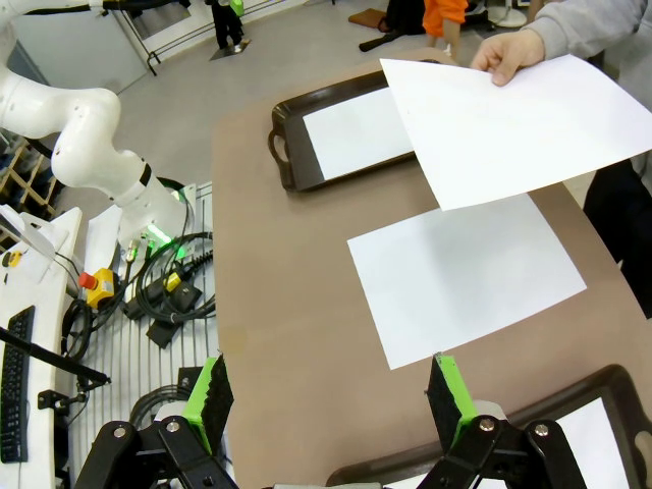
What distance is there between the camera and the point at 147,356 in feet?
2.308

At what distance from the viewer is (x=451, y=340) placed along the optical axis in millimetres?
437

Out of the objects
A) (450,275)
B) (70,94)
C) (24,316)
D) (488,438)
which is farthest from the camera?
(24,316)

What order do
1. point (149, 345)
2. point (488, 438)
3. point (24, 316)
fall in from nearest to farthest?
point (488, 438)
point (149, 345)
point (24, 316)

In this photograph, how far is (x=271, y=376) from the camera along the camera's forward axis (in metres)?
0.475

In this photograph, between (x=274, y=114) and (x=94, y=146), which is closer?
(x=94, y=146)

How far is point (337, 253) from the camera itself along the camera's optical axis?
0.550m

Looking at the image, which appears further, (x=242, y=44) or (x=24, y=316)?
(x=242, y=44)

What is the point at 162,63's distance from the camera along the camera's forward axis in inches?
139.07

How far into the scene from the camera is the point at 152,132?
2653mm

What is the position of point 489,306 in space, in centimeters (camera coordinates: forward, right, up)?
(44.6, 21.2, -6.8)

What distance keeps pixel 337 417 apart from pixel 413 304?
177 millimetres

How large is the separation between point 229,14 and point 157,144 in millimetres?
1456

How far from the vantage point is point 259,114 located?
0.802 meters

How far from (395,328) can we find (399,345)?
2.5 cm

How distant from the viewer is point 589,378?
1.141ft

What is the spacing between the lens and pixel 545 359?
389mm

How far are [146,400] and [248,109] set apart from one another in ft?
2.269

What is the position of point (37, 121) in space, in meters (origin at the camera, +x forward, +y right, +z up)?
(0.497, -0.539, 0.246)

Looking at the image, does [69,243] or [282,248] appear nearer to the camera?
[282,248]

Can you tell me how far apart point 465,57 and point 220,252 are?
2.187 meters

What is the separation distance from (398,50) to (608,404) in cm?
257.8

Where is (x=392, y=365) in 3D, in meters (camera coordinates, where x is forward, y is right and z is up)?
(0.442, 0.082, -0.139)
